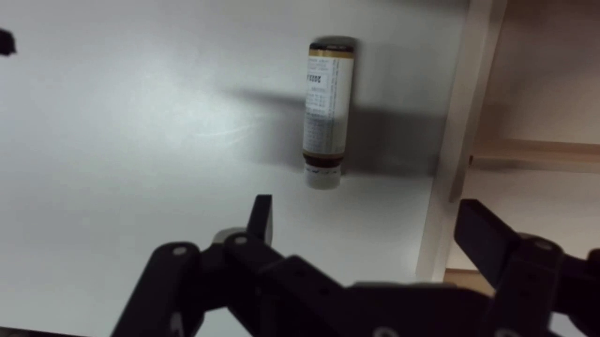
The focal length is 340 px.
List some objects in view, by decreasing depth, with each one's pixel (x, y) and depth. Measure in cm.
1. wooden shelf box: [521, 136]; 20.5 cm
2. brown glass bottle: [331, 65]; 17.0 cm

